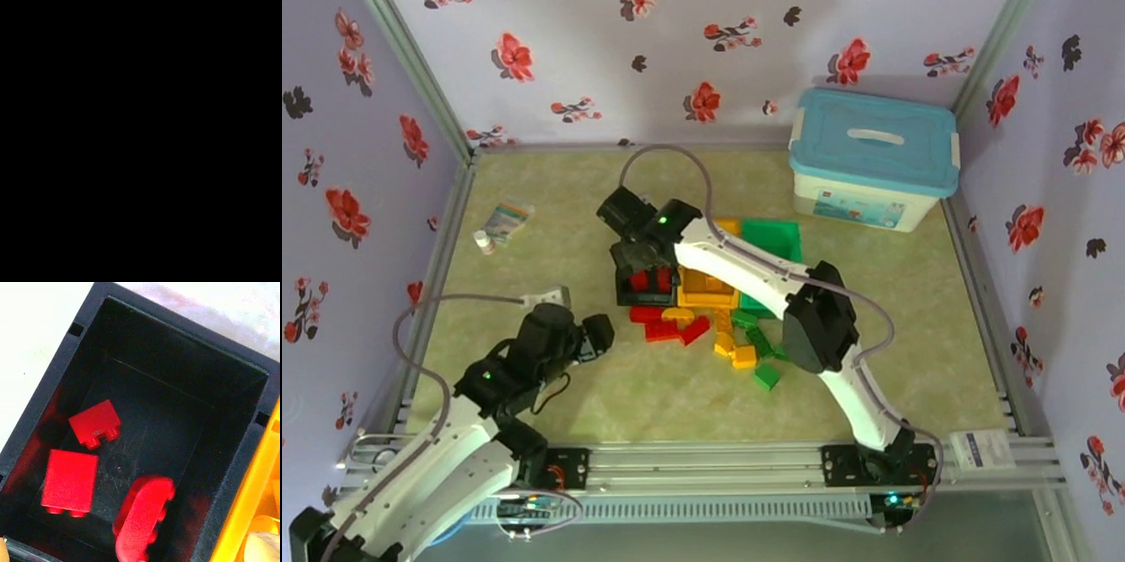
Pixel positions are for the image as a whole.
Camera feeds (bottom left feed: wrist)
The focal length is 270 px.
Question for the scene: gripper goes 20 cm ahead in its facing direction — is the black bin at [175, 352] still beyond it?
No.

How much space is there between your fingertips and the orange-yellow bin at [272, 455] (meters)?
0.100 m.

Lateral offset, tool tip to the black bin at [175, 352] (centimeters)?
Right: 3.3 cm.

